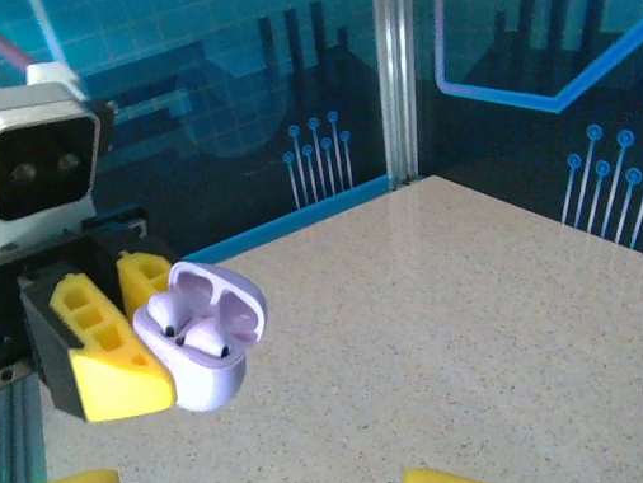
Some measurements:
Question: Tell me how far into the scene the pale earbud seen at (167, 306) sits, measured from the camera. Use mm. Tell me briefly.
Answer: Roughly 180 millimeters.

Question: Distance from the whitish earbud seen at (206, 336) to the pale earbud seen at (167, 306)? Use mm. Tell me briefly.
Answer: Around 20 millimeters, point to point.

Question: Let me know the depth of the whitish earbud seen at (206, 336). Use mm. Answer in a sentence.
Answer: Its depth is about 171 millimeters.

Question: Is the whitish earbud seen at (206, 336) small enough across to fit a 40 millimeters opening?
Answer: yes

